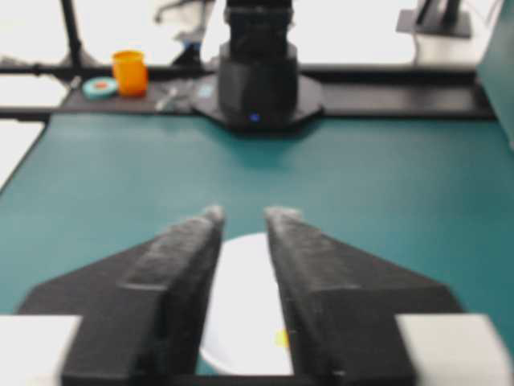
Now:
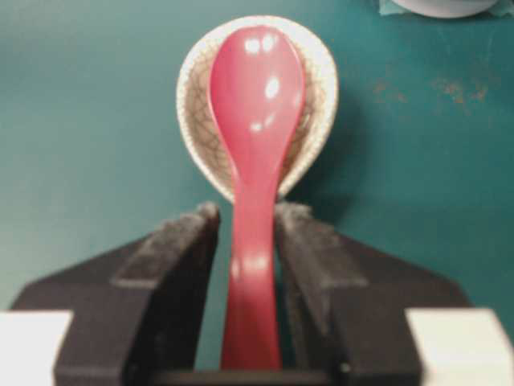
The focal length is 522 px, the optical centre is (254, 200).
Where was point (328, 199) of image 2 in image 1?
out of view
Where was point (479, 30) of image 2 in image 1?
out of view
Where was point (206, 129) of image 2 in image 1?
out of view
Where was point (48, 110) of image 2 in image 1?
out of view
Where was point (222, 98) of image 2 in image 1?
out of view
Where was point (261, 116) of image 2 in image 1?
out of view
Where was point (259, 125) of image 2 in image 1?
out of view
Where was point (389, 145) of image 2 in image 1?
out of view
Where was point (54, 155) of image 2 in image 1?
out of view
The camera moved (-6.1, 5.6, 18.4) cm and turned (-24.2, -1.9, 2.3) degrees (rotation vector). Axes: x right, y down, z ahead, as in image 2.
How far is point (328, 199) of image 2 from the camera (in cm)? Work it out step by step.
In image 1: out of view, so can't triangulate
Depth ≈ 21.4 cm
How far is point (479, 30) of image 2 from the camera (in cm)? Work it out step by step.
In image 1: out of view, so can't triangulate
Depth ≈ 26.2 cm
